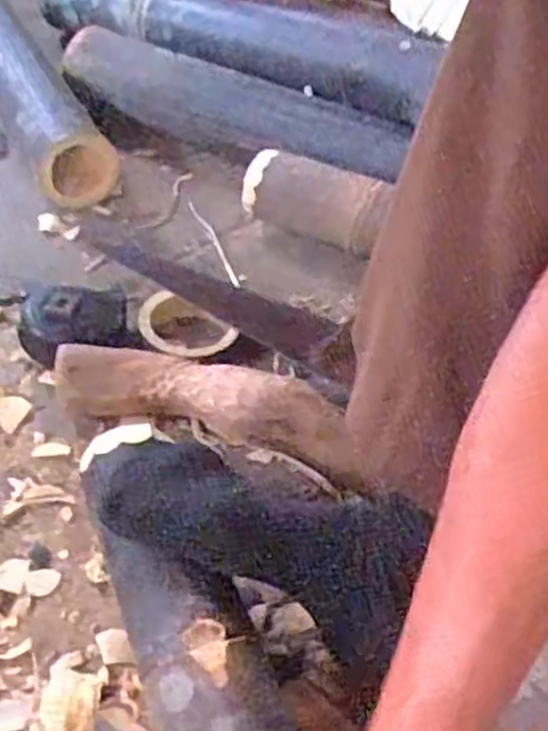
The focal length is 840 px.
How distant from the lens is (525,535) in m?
0.277

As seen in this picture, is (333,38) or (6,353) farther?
(333,38)

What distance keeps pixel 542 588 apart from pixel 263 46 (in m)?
0.724

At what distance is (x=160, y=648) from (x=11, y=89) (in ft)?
2.283

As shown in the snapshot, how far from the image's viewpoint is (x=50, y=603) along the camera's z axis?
0.534 m

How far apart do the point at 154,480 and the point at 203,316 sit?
28.2 centimetres

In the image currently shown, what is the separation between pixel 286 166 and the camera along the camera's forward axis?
81.2 cm

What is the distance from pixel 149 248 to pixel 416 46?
12.76 inches

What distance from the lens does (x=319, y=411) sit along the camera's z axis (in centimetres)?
58.1

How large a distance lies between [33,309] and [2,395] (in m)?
0.075

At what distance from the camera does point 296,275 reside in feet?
2.576

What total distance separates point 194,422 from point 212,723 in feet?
0.910

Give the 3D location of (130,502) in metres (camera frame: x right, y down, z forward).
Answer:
(-0.078, 0.074, 0.452)

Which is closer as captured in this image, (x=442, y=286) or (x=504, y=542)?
(x=504, y=542)

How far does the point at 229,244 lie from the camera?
2.706ft

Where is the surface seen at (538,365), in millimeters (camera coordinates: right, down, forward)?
(90, 0, 287)

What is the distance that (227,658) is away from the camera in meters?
0.411

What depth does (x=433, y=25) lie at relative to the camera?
1.112m

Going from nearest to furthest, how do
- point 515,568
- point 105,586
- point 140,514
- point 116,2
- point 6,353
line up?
point 515,568, point 140,514, point 105,586, point 6,353, point 116,2

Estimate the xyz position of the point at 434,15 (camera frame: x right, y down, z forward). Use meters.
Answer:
(0.203, -0.439, 1.097)

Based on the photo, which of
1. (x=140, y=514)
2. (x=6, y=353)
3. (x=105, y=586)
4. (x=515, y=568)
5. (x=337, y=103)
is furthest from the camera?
(x=337, y=103)

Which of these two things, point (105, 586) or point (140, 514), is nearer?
point (140, 514)

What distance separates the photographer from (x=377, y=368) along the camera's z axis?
1.479 feet
